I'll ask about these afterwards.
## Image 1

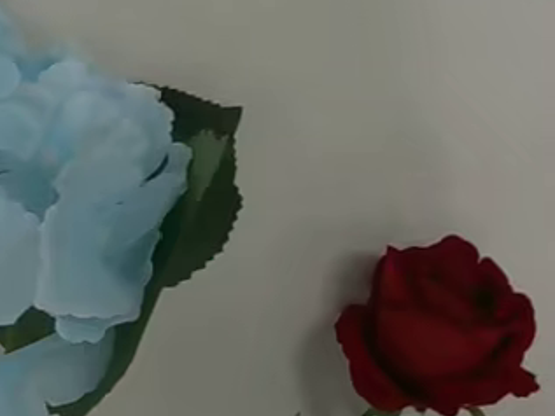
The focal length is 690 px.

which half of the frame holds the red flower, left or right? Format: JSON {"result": "right"}
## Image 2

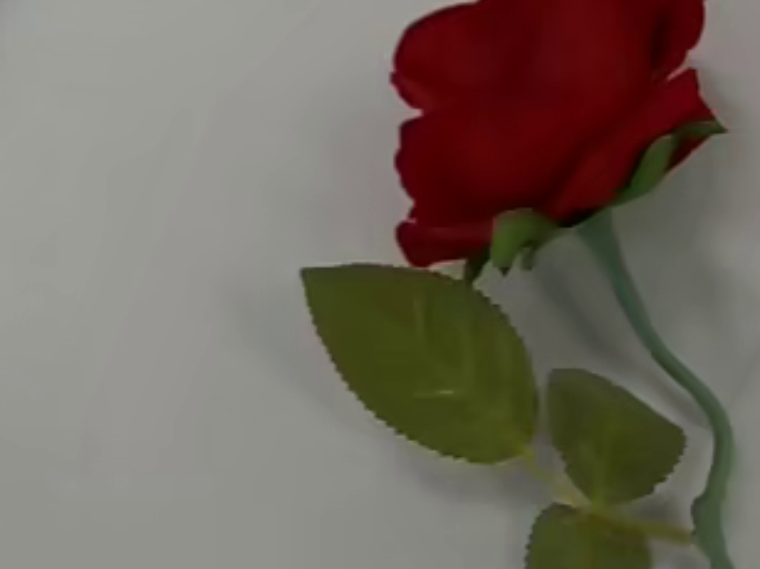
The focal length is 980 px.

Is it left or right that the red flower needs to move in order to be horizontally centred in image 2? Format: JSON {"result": "left"}
